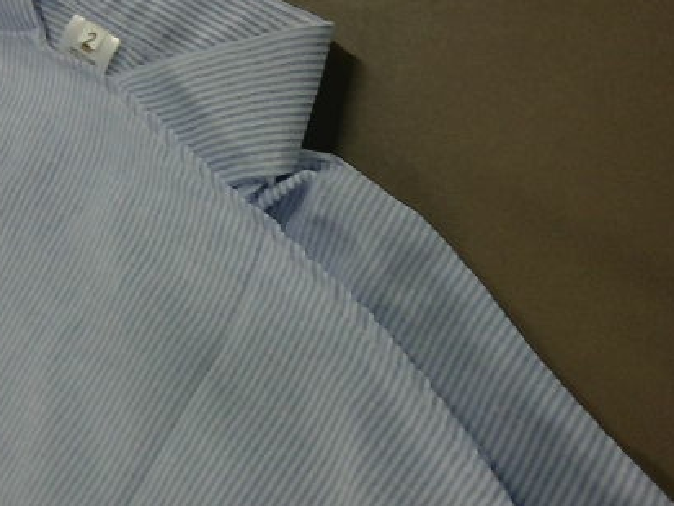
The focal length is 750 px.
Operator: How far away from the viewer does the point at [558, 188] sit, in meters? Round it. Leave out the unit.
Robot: 0.21
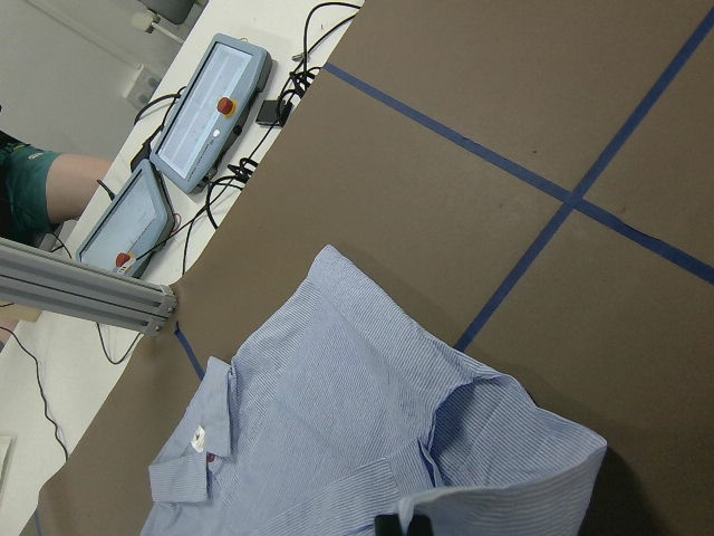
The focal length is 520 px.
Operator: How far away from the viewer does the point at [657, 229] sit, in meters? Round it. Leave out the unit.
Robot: 0.37
